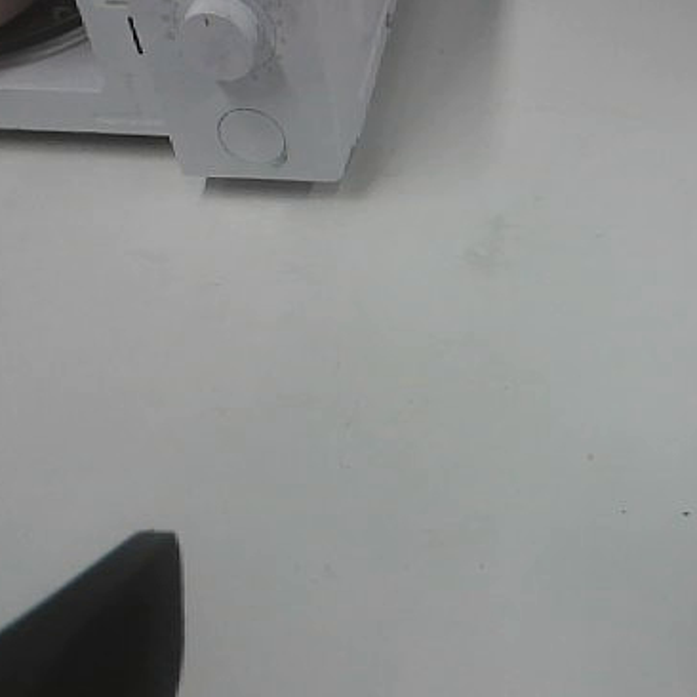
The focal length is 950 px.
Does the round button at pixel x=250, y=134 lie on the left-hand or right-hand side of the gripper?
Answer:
left
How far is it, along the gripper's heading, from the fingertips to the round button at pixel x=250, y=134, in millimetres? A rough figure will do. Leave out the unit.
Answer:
418
